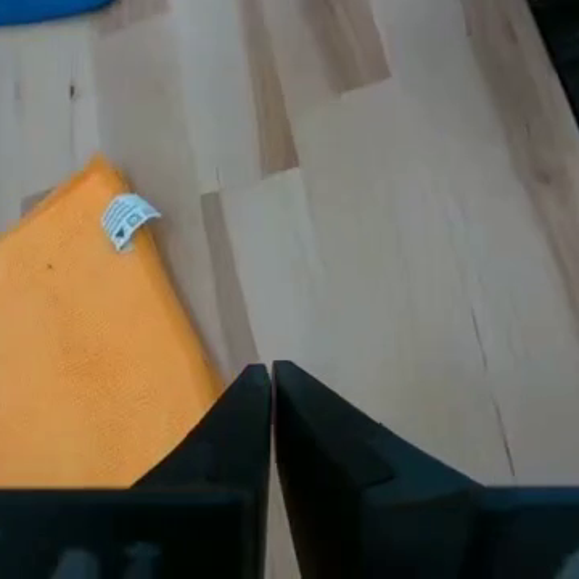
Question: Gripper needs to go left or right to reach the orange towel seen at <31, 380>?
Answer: Left

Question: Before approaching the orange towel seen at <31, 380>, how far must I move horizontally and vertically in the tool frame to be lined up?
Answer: 0.098 meters left / 0.066 meters down

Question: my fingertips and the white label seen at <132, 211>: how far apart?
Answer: 0.151 meters

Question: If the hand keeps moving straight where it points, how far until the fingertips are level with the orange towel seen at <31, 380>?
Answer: 0.119 meters

